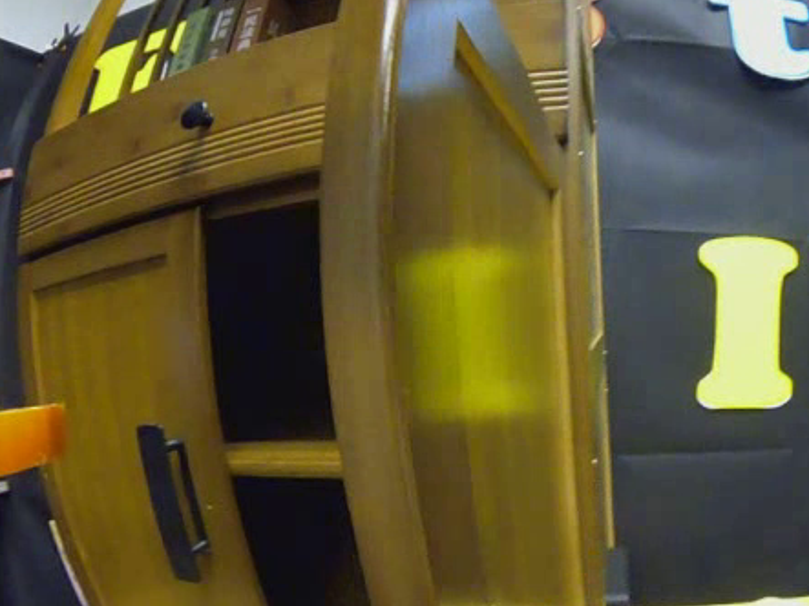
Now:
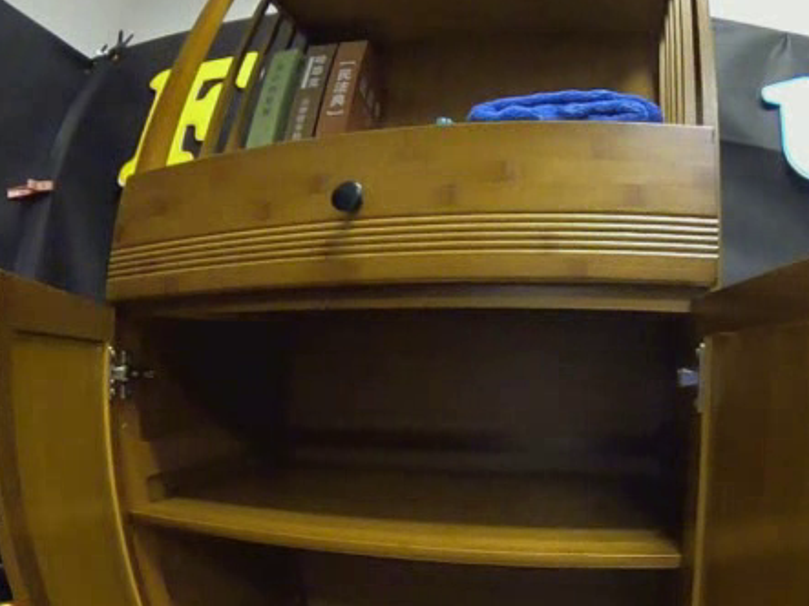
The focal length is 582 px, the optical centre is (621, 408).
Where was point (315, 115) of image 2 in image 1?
[221, 61]
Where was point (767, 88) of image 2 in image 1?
out of view
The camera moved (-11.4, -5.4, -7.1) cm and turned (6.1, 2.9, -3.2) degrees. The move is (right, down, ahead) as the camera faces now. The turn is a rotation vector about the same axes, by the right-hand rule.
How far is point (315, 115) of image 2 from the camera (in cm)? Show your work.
In image 1: (221, 61)
Lens distortion: too large to triangulate
Estimated depth ≈ 56.7 cm
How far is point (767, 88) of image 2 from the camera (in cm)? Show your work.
In image 1: out of view, so can't triangulate
Estimated depth ≈ 96.9 cm
